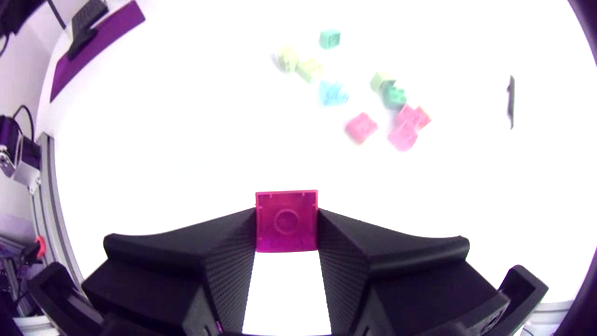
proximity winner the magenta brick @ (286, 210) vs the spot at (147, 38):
magenta brick @ (286, 210)
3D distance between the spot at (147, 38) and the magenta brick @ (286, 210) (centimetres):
47
